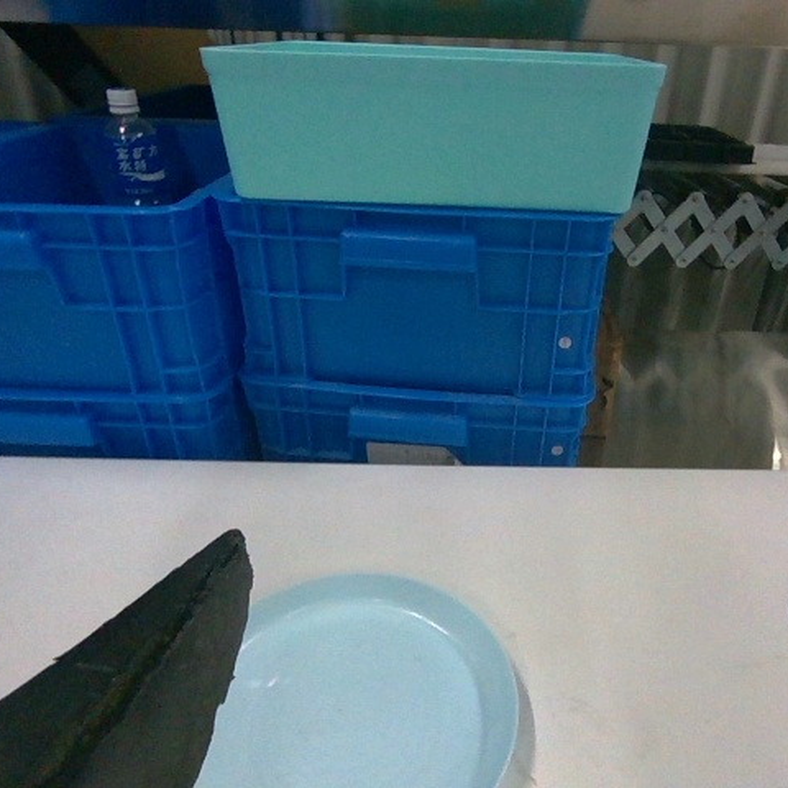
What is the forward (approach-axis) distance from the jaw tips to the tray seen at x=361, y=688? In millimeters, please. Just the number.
163
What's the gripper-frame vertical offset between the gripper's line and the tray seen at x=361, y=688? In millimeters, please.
down 249
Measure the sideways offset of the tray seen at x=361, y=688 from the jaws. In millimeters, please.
left 66
